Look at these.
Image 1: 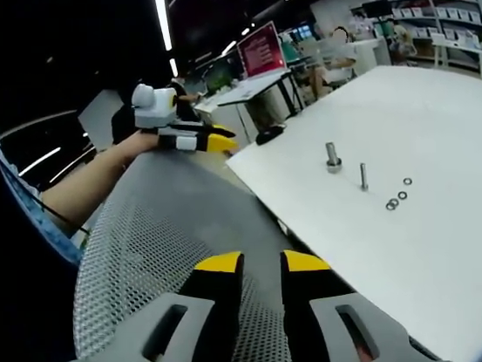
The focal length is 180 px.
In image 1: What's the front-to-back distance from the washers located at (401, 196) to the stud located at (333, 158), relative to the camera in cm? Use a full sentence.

Compared with the washers located at (401, 196), the stud located at (333, 158) is farther from the lens by 12.5 centimeters.

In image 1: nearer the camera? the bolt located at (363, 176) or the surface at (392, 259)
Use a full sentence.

Looking at the bolt located at (363, 176) and the surface at (392, 259), what sits nearer the lens is the surface at (392, 259).

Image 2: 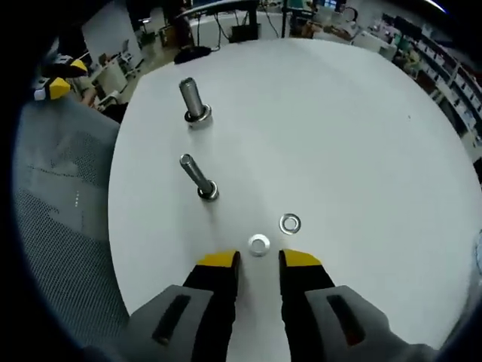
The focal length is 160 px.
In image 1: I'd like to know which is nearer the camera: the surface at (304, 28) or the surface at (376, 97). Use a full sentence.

Measured from the camera, the closer of the surface at (304, 28) and the surface at (376, 97) is the surface at (376, 97).

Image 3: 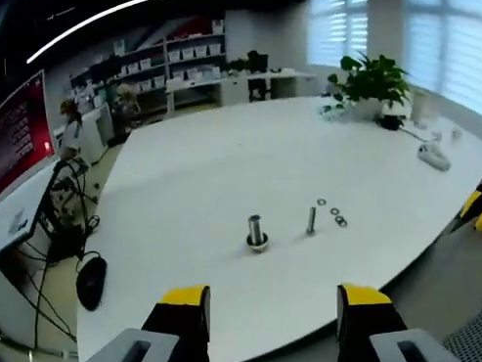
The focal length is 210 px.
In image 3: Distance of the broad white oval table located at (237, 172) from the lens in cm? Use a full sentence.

The scene depth at the broad white oval table located at (237, 172) is 55.7 centimeters.

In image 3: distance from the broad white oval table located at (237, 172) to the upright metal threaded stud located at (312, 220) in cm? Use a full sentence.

A straight line from the broad white oval table located at (237, 172) to the upright metal threaded stud located at (312, 220) would be 27.4 centimeters long.

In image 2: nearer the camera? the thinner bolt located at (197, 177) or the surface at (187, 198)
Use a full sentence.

Between the thinner bolt located at (197, 177) and the surface at (187, 198), the one closer to the camera is the thinner bolt located at (197, 177).

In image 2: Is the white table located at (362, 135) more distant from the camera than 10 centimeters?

yes

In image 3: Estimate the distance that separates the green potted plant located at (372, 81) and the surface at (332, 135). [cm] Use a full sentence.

As the crow flies, the green potted plant located at (372, 81) to the surface at (332, 135) is 39.1 centimeters.

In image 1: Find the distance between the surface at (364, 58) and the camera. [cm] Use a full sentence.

The surface at (364, 58) appears at a camera distance of 237.2 centimeters.

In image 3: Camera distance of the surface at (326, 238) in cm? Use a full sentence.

The scene depth at the surface at (326, 238) is 33.7 centimeters.

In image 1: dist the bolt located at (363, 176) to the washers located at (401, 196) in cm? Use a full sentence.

From the bolt located at (363, 176) to the washers located at (401, 196) it is 8.5 centimeters.

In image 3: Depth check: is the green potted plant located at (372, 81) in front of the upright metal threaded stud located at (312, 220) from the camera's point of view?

no

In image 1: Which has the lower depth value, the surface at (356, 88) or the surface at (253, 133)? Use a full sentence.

Comparing how far the surface at (356, 88) and the surface at (253, 133) are from the camera, the nearer is the surface at (356, 88).

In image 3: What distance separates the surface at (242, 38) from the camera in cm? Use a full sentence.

Seen from the camera, the surface at (242, 38) lies at a depth of 445.0 centimeters.

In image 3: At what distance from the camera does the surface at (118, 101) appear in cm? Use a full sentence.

The distance between the camera and the surface at (118, 101) comes out to 366.4 centimeters.

